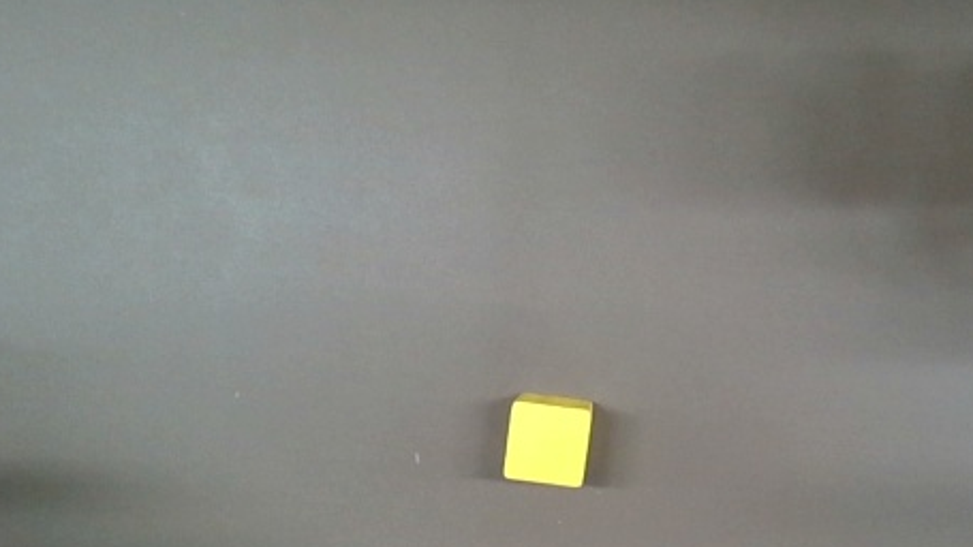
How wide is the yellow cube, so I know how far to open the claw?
49 mm wide.
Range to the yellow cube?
Estimated at 516 mm.
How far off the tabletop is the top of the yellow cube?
It reaches 48 mm.
